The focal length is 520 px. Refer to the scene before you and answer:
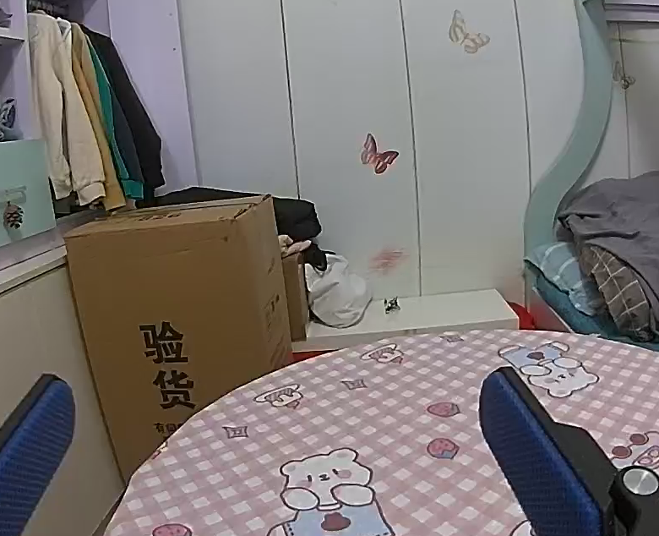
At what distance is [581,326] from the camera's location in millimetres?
1255

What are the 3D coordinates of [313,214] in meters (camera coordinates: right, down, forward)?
(-0.048, -0.168, 1.629)

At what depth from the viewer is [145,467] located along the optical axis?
41.6 centimetres

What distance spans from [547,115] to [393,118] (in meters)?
0.525

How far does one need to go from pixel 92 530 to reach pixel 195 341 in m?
0.586

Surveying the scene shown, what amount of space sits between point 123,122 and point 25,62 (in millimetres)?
325

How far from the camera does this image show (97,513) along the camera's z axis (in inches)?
44.56

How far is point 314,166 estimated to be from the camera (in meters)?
1.689

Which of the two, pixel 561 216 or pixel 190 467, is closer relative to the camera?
pixel 190 467

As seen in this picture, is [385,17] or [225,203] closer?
[225,203]

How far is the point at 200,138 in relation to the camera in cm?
168.7

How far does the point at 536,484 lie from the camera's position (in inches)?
3.47

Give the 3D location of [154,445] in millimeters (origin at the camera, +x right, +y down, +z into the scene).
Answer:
(-423, 445, 1190)

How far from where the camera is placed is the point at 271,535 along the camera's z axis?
0.330 meters

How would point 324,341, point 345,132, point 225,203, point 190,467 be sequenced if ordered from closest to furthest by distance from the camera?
point 190,467 < point 225,203 < point 324,341 < point 345,132

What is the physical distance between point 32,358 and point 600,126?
1.777 metres

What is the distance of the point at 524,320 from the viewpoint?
1.612 metres

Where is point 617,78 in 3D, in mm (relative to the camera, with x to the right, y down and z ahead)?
(1005, -622, 1511)

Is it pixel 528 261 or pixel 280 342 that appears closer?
pixel 280 342

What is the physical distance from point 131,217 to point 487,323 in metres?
1.005

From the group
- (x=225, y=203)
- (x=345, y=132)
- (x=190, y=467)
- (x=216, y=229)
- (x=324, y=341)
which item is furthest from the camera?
(x=345, y=132)

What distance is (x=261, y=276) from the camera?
1.138m

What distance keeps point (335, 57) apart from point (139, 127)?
0.662 meters
